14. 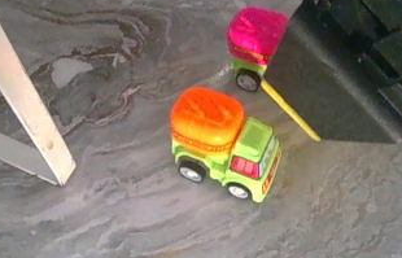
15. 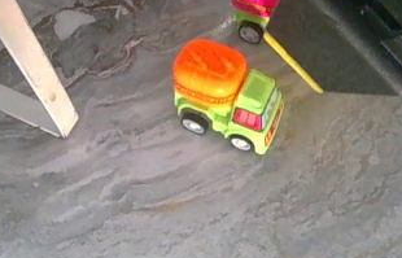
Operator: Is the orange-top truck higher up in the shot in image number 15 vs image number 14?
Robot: yes
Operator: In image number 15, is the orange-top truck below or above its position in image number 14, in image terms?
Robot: above
